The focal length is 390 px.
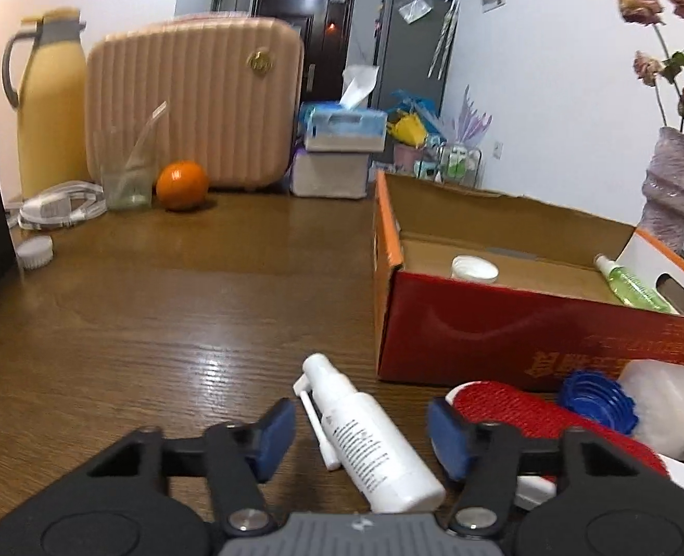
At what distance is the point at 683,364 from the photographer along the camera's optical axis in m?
0.192

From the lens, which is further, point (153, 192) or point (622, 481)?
point (153, 192)

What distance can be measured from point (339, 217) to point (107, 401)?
332mm

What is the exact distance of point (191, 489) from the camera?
0.137m

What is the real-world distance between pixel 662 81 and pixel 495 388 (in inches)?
43.00

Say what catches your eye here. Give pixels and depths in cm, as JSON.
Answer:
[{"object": "red cardboard box", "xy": [536, 327], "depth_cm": 18.5}, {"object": "blue lid", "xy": [597, 401], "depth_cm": 18.2}, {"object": "green bottle", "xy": [630, 288], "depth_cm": 32.3}, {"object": "white lid", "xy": [473, 268], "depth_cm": 31.9}, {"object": "tabletop", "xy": [158, 316], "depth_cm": 24.5}, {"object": "white spray bottle", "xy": [367, 442], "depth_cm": 14.2}]

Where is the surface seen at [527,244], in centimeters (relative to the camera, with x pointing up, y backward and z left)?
(4.0, -39.3, -20.3)

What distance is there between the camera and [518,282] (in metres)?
0.340

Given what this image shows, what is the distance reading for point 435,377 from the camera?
0.208 metres

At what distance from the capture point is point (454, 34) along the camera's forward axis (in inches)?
96.88

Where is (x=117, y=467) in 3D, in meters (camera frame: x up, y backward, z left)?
(-0.045, -0.075, 0.056)

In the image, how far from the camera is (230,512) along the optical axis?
0.059 metres

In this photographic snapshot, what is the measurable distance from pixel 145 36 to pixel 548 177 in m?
1.405

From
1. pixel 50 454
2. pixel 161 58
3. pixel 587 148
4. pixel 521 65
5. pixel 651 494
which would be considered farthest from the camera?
pixel 521 65

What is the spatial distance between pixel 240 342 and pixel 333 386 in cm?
8.3

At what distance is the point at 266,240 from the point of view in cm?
37.1

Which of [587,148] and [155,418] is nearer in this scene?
[155,418]

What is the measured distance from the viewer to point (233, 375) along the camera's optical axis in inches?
8.04
